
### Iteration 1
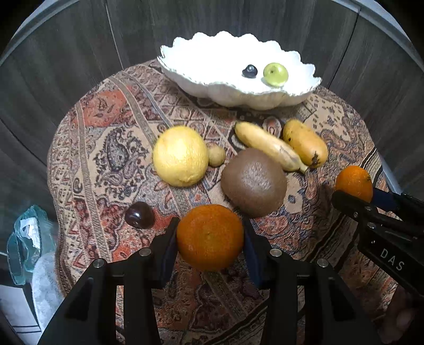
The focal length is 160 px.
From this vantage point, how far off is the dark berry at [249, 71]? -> ~9.9 inches
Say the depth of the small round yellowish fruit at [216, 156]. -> ~6.8 inches
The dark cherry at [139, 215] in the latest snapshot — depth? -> ~5.4 inches

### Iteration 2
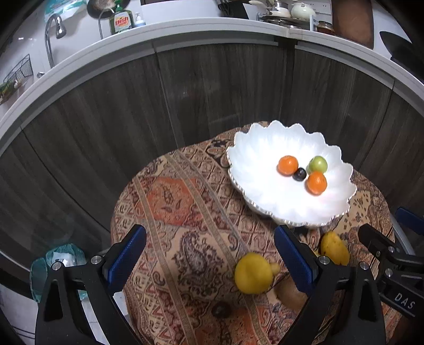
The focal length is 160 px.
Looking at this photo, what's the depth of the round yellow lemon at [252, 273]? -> ~7.2 inches
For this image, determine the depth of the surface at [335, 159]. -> ~11.9 inches
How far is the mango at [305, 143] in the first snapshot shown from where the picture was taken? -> ~6.5 inches
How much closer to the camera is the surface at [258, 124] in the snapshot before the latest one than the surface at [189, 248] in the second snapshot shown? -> 1.7 inches
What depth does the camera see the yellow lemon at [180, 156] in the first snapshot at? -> ~5.3 inches
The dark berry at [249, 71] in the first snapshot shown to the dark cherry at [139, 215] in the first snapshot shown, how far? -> ~11.7 inches
